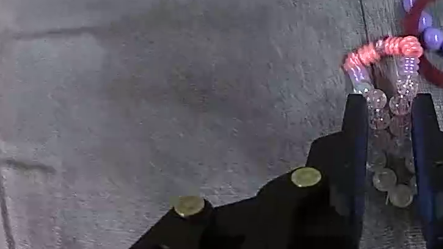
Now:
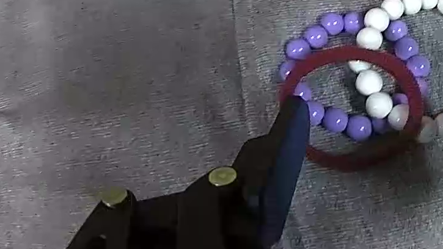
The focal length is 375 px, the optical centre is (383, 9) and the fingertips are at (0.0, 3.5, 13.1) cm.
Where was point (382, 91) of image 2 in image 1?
out of view
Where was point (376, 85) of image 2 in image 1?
out of view
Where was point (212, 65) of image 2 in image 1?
out of view
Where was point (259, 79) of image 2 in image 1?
[382, 8]
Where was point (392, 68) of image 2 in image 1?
out of view
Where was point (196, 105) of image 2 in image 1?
[315, 28]
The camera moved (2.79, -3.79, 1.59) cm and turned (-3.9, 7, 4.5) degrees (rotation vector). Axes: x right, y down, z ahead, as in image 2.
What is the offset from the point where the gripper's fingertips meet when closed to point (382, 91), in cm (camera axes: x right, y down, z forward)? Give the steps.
Match in image 1: out of view, so can't triangulate
Estimated depth ≈ 13.8 cm
Right of the camera = (x - centre x) * depth / focal length = (382 - 383) * 13.8 / 375 = 0.0 cm
Down from the camera = (y - centre y) * depth / focal length = (91 - 9) * 13.8 / 375 = 3.0 cm
From the fingertips = (right, down, depth) - fingertips = (0.0, 3.0, 13.8) - (0.0, 3.5, 13.1) = (0.0, -0.5, 0.7) cm
Between the fingers? maybe
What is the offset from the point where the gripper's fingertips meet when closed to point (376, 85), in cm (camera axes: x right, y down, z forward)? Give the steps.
Match in image 1: out of view, so can't triangulate
Estimated depth ≈ 13.6 cm
Right of the camera = (x - centre x) * depth / focal length = (376 - 383) * 13.6 / 375 = -0.3 cm
Down from the camera = (y - centre y) * depth / focal length = (85 - 9) * 13.6 / 375 = 2.8 cm
From the fingertips = (right, down, depth) - fingertips = (-0.3, 2.8, 13.6) - (0.0, 3.5, 13.1) = (-0.3, -0.7, 0.5) cm
Between the fingers? maybe
